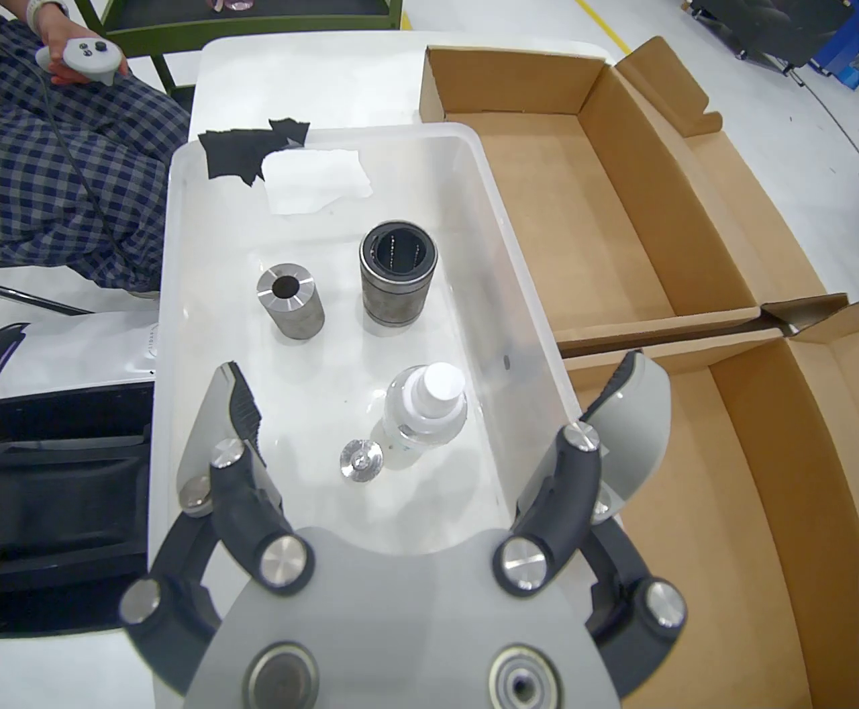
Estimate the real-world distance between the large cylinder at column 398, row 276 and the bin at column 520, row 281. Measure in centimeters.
7.5
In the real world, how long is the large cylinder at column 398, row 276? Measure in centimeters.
8.1
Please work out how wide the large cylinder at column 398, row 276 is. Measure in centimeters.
4.7
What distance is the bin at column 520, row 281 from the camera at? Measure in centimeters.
18.1
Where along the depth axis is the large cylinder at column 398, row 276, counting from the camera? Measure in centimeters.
20.5
